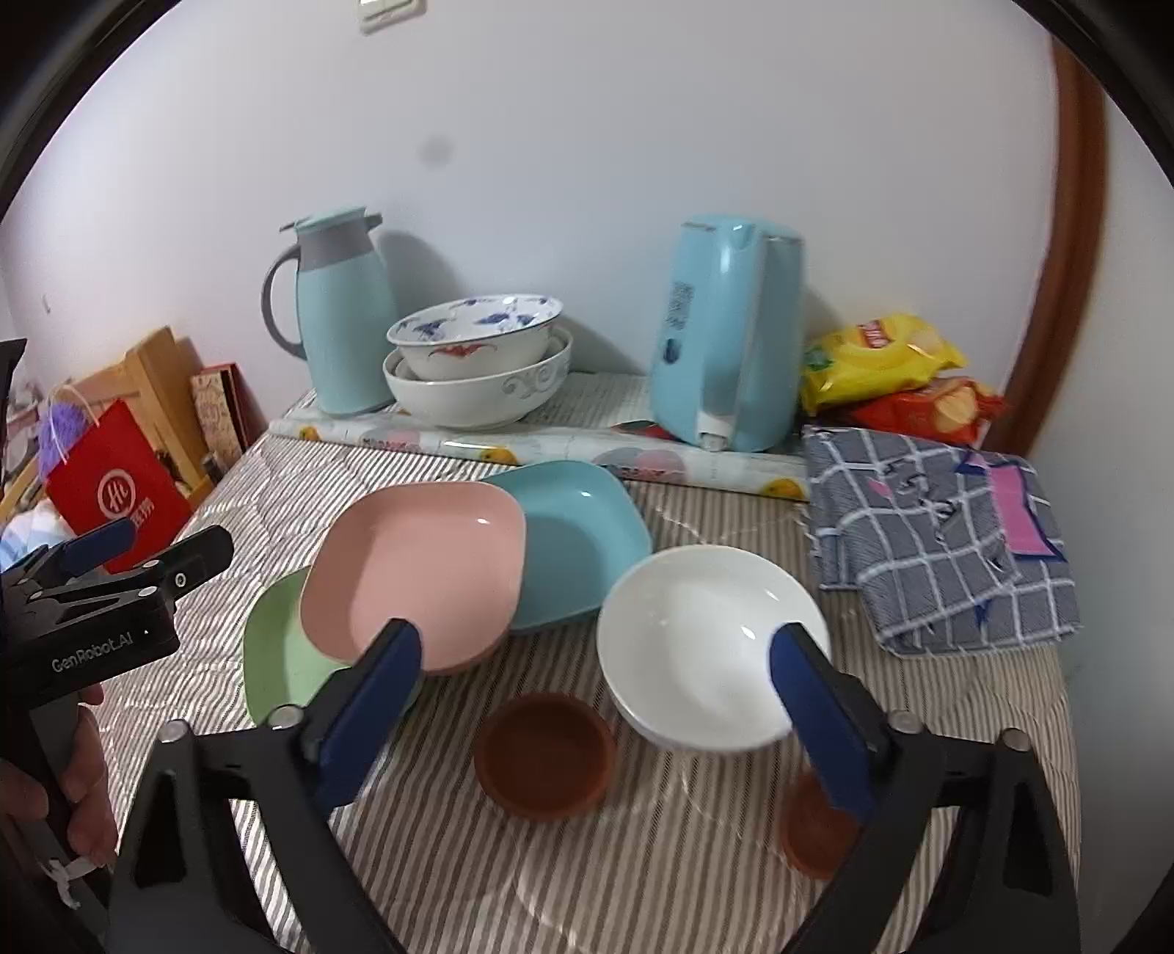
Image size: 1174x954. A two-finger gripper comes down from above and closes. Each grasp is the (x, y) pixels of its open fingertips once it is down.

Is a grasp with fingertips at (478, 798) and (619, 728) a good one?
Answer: Yes

